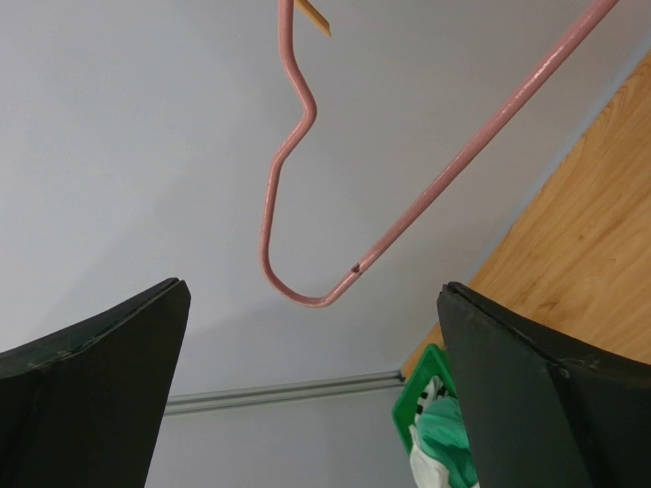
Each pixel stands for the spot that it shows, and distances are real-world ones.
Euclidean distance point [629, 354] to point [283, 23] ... 54 cm
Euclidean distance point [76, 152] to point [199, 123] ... 13 cm
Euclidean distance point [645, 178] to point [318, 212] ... 39 cm
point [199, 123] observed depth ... 46 cm
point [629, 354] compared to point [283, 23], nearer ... Point [283, 23]
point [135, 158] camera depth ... 47 cm
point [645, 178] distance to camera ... 51 cm
